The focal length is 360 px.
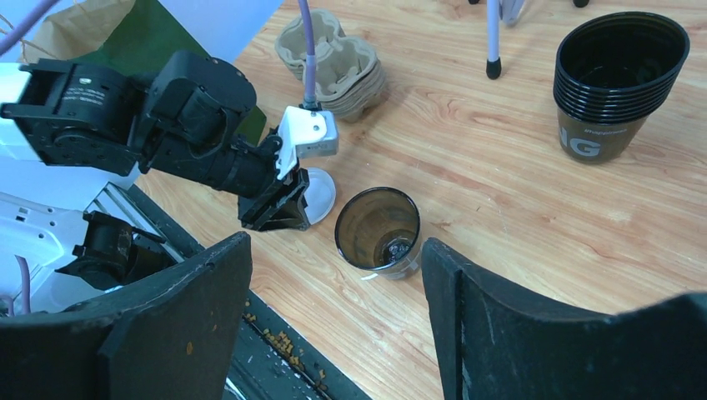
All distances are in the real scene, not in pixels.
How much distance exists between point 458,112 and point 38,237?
53.9 centimetres

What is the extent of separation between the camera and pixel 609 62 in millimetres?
340

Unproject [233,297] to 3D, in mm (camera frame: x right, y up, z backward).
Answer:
(-41, -35, -126)

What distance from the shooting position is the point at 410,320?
1.292 ft

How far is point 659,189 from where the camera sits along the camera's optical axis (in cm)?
35.7

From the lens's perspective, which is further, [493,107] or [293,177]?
[493,107]

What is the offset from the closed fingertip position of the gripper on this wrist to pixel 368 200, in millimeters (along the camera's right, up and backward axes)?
(25, 15, -237)

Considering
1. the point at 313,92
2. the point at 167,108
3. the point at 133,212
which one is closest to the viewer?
the point at 167,108

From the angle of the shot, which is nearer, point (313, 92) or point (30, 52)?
point (313, 92)

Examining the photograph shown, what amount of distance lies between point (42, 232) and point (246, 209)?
0.244 meters

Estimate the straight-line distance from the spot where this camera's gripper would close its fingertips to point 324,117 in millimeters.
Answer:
216

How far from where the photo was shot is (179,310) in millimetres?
87

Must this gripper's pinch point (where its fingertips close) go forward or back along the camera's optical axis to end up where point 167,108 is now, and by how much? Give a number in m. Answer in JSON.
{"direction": "forward", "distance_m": 0.131}

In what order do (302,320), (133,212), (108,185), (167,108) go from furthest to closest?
(108,185) → (133,212) → (302,320) → (167,108)

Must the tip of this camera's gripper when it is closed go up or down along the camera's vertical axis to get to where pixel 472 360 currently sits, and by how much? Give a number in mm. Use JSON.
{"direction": "down", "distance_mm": 21}

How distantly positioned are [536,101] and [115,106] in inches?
18.19

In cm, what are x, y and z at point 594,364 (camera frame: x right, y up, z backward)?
(3.3, -2.2, -4.8)

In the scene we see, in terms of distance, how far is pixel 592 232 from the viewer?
1.190 ft

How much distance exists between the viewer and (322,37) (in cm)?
60.9

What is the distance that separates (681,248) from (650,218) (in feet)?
0.115

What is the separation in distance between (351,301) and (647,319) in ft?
1.338

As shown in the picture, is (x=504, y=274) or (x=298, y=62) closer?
(x=504, y=274)

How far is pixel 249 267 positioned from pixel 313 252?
13.39 inches

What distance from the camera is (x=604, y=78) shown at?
13.80 inches

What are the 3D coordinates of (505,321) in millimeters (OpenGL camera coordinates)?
(29, -23, -67)

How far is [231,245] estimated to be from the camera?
0.418 feet

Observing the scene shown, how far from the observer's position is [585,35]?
0.325 metres
